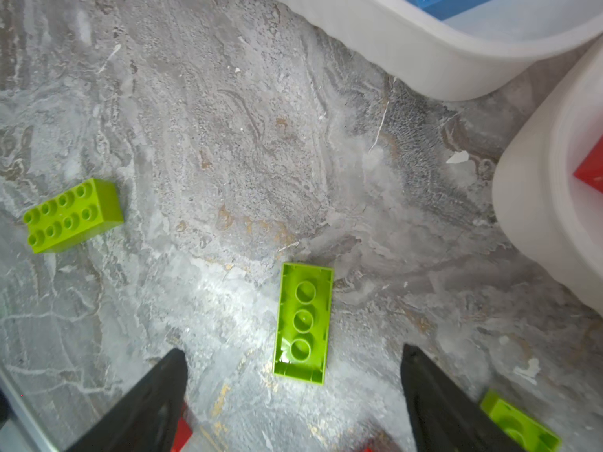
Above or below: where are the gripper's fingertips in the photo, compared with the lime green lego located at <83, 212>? In the photo, the gripper's fingertips are below the lime green lego located at <83, 212>.
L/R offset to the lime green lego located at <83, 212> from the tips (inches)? Just about 5.9 inches to the left.
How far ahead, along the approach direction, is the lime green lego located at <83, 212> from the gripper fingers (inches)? Around 4.0 inches to go.
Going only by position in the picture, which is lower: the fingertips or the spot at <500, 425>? In the picture, the spot at <500, 425> appears lower than the fingertips.
